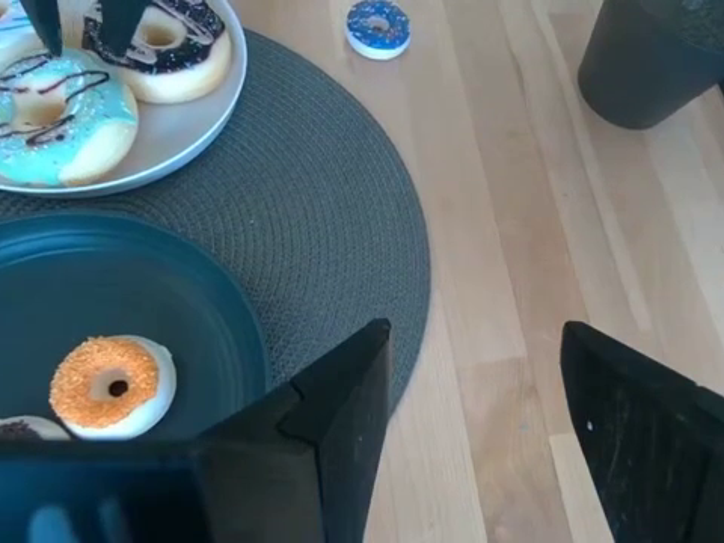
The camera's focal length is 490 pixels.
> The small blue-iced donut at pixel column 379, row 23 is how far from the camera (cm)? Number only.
36.0
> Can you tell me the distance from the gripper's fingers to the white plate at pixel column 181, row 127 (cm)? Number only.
27.2
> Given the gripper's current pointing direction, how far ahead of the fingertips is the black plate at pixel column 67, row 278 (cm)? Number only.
13.6
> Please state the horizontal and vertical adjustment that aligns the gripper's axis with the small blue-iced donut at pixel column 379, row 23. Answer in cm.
left: 5.2, then up: 10.0
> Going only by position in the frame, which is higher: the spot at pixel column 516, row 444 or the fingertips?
the fingertips
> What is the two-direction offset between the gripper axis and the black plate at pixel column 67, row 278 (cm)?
left: 20.1, then down: 3.6
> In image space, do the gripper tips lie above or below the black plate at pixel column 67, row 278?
below
